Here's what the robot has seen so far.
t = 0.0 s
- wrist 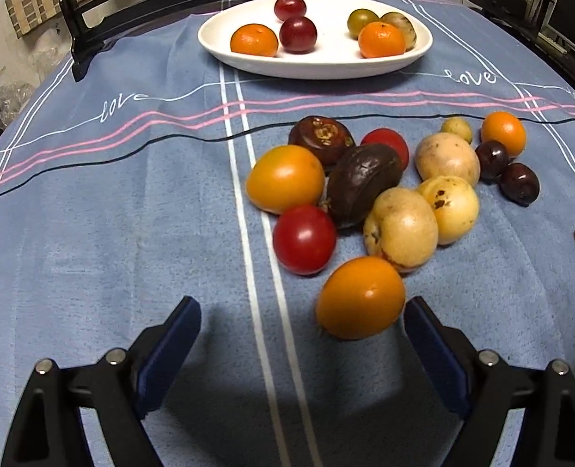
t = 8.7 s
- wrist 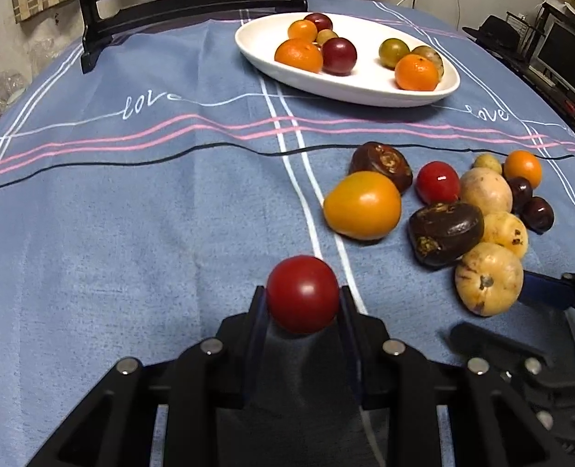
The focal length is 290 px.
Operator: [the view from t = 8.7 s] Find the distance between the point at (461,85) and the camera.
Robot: 28cm.
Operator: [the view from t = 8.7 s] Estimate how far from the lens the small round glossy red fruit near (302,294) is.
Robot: 11cm.
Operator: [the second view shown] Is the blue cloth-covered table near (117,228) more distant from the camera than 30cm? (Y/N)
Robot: N.
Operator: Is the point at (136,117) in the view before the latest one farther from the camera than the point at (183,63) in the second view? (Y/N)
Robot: N.
